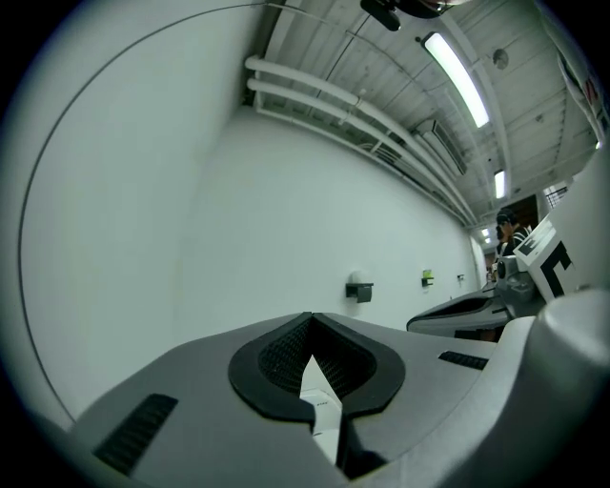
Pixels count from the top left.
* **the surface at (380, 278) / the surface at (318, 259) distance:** 2 feet
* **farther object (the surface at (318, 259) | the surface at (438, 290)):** the surface at (438, 290)
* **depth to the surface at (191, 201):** 2 feet
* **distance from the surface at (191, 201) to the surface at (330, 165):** 4 feet
